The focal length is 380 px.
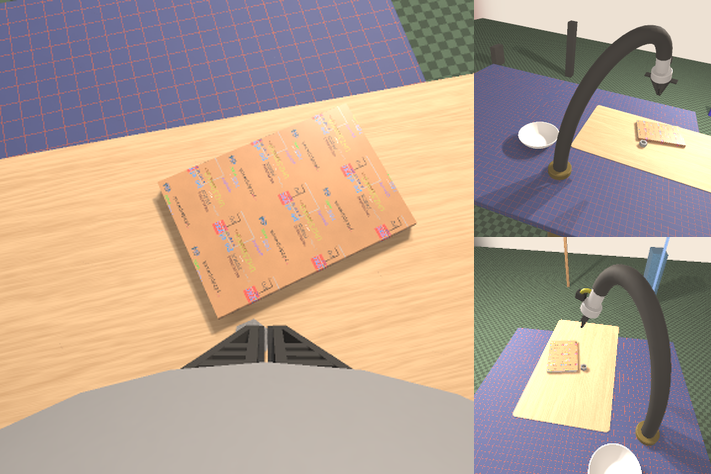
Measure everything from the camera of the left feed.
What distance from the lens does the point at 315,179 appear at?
40.6cm

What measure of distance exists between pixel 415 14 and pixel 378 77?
4.238 feet

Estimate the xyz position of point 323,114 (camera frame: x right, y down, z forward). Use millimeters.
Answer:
(98, -138, 424)

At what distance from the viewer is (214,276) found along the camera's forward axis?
38.2 cm

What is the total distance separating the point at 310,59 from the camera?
0.461 metres

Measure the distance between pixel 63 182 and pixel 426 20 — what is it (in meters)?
1.561

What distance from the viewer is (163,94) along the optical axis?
451 millimetres

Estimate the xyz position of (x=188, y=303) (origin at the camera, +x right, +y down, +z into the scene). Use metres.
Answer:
(-0.049, 0.067, 0.391)

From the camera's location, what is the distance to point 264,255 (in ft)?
1.268

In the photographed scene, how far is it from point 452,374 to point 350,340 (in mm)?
106

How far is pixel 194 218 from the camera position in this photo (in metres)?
0.397

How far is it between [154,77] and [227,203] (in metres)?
0.185

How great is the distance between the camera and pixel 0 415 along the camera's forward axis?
36.9cm

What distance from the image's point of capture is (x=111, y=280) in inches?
15.64

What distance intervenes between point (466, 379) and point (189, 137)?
385 millimetres

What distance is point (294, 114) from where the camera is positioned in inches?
17.36

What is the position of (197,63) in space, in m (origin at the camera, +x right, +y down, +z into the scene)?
(-0.046, -0.208, 0.461)
